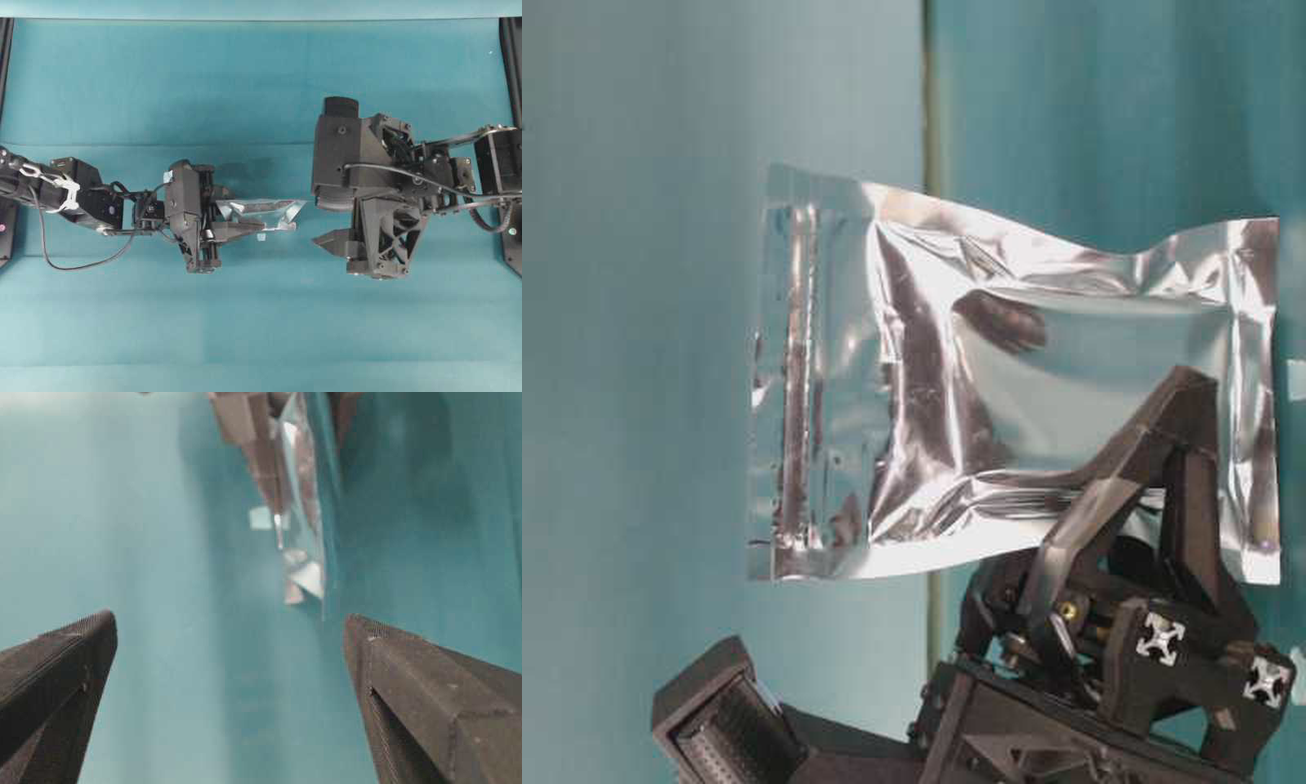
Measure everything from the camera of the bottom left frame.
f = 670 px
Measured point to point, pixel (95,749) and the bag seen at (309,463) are 22.6 centimetres apart.
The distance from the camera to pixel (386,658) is 11.9 centimetres.
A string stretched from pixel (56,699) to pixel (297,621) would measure 30.0 centimetres.
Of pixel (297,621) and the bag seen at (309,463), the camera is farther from pixel (297,621).
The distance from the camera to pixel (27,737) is 10.5 centimetres.
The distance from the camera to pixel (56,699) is 11.6 centimetres.
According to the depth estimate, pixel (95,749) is 40.0 centimetres from the camera.
